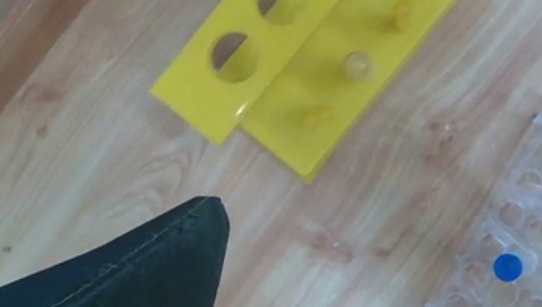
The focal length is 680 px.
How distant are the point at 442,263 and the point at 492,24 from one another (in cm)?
14.0

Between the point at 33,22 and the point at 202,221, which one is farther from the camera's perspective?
the point at 33,22

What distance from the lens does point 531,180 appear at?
36.1 centimetres

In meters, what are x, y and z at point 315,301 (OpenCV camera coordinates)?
(0.027, 0.085, 0.395)

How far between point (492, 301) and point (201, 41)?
21.1 centimetres

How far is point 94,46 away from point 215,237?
0.277 m

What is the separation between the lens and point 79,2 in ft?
1.299

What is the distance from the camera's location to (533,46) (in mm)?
359

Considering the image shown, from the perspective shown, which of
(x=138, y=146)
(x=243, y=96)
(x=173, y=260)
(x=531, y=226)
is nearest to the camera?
(x=173, y=260)

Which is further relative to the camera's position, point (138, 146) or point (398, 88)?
point (138, 146)

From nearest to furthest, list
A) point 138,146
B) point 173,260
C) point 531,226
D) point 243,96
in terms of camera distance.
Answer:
point 173,260, point 243,96, point 531,226, point 138,146

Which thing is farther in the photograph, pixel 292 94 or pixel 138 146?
pixel 138 146

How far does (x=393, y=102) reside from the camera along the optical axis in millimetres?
377

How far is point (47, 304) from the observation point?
9.6 centimetres

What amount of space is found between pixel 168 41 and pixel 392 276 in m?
0.183

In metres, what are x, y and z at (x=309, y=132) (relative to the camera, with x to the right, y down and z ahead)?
(0.022, -0.012, 0.373)

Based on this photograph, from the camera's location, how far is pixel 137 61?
0.401 meters

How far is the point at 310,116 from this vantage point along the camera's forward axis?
1.216 ft

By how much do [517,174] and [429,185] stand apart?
0.050 meters

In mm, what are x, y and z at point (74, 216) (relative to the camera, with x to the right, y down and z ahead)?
(-108, 36, 415)

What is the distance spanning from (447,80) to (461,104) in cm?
1.6

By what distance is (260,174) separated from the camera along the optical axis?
39.4 centimetres

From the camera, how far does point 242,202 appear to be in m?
0.397
